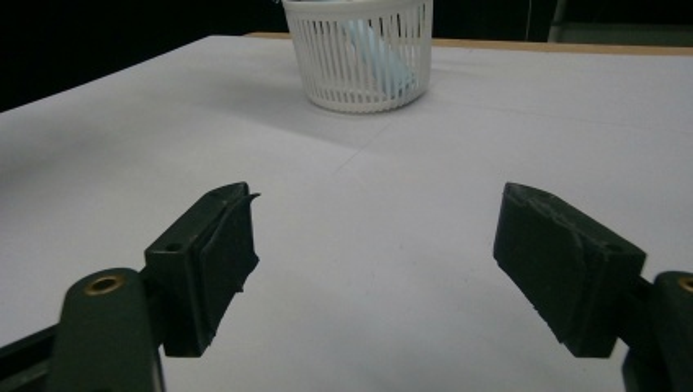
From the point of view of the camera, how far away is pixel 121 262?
21.0 centimetres

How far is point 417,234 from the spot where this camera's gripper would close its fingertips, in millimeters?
89

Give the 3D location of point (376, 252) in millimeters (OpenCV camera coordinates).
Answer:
(16, 30, 189)

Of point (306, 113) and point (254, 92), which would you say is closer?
point (306, 113)

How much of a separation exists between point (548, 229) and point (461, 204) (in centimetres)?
13.0

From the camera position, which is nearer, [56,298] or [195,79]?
[56,298]

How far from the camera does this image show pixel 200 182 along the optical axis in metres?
0.27

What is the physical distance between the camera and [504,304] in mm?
155

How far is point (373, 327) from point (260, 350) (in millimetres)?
50

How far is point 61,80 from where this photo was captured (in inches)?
26.36

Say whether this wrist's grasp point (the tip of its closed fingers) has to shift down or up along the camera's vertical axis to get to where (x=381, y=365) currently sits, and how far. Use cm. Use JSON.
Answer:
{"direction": "down", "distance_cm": 6.1}

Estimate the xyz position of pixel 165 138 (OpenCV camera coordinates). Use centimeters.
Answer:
(-17.3, -5.5, 33.9)

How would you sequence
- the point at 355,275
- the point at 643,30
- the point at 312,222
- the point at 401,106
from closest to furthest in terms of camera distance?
1. the point at 355,275
2. the point at 312,222
3. the point at 401,106
4. the point at 643,30

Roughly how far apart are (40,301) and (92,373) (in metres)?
0.21

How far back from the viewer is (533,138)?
0.25 m

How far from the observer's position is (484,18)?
150.5cm

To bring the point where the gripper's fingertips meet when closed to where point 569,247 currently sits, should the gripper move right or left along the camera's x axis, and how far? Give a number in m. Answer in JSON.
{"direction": "right", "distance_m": 0.038}

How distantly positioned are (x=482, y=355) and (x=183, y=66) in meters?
0.55

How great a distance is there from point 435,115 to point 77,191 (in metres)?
0.30

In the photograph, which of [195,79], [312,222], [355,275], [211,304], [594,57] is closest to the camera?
[211,304]

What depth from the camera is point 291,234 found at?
208 mm

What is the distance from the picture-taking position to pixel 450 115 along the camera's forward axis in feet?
0.97

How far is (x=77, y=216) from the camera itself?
0.835 ft

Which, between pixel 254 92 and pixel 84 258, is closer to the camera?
pixel 84 258

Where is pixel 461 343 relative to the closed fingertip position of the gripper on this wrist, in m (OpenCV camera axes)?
(0.038, 0.054, 0.032)

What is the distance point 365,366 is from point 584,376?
80 mm

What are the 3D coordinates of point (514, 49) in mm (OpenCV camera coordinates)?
(199, -173, 417)
